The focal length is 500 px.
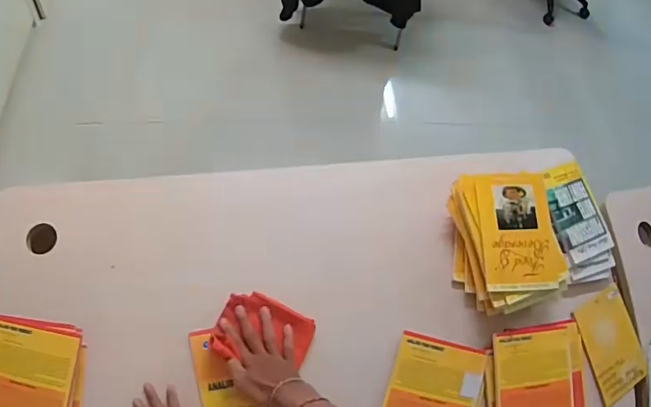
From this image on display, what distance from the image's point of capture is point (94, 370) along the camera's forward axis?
726 mm

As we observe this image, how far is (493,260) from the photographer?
837mm

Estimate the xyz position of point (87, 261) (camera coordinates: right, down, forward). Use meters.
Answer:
(-0.401, 0.104, 0.787)

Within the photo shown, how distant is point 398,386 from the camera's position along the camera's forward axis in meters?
0.79

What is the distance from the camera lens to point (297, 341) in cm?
77.9

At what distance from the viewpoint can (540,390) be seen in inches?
30.77

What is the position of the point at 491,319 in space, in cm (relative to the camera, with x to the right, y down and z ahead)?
(31.0, 21.0, 86.7)

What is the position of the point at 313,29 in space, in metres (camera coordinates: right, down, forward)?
(-0.032, -0.770, 2.150)

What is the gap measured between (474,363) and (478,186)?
310mm

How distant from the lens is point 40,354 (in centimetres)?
65.6

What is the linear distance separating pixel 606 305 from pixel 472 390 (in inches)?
15.14

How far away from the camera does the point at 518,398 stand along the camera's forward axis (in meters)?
0.77

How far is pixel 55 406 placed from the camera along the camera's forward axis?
0.62 metres

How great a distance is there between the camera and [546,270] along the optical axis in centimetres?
82.1
